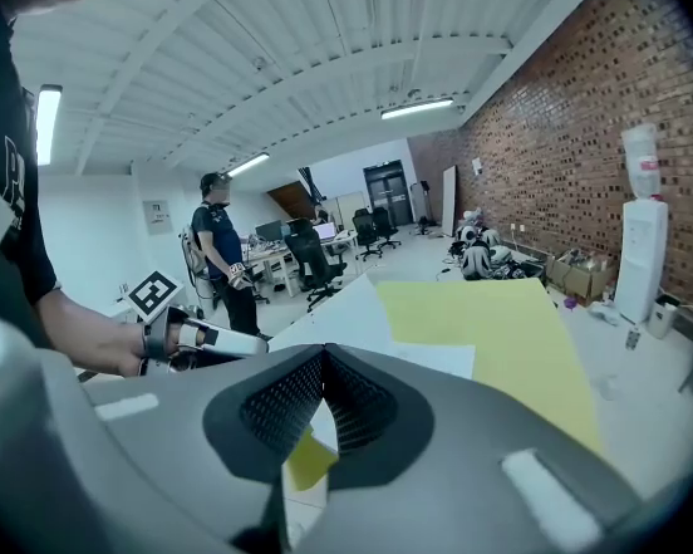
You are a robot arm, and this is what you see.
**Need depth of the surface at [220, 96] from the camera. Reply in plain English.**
Somewhere near 1.39m.

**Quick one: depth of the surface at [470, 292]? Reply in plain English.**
Estimated at 0.58m.

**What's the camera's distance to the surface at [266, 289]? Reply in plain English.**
3.57m.

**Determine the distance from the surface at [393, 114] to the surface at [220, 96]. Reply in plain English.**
Roughly 2.52m.

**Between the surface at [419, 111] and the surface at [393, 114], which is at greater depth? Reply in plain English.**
The farther one is the surface at [419, 111].

